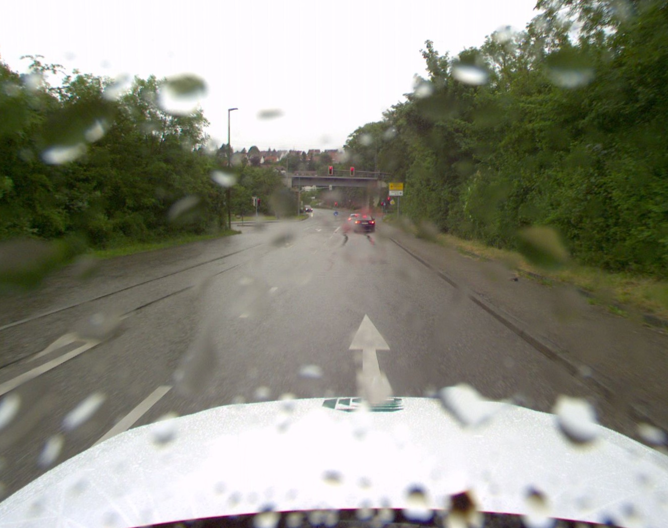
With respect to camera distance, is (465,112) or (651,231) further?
(465,112)

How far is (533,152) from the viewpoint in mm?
17516

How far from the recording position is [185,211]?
28.9 meters

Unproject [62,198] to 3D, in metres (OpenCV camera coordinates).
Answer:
(-9.49, -2.32, 17.38)

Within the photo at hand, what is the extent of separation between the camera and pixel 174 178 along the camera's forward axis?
2562cm

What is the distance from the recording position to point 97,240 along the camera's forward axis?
21807mm

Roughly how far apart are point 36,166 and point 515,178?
1671 centimetres

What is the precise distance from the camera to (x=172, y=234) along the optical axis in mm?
28355

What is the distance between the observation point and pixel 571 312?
294 inches

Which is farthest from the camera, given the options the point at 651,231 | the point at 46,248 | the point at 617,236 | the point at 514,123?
the point at 514,123

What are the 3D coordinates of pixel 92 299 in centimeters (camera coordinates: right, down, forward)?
(-440, 60, 922)

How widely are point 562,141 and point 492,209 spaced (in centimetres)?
418

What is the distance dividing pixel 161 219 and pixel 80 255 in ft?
30.5

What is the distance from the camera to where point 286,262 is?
1542 cm

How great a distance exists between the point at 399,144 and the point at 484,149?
136 feet

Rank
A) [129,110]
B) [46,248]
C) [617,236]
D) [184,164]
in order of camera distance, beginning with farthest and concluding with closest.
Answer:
1. [184,164]
2. [129,110]
3. [46,248]
4. [617,236]

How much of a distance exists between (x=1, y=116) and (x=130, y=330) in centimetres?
1094

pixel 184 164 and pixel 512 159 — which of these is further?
pixel 184 164

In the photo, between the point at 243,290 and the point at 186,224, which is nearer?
the point at 243,290

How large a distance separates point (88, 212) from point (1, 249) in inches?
270

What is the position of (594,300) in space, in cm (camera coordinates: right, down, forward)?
(472, 63, 868)

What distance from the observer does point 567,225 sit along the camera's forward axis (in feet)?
39.6

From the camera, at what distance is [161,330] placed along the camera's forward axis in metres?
6.65
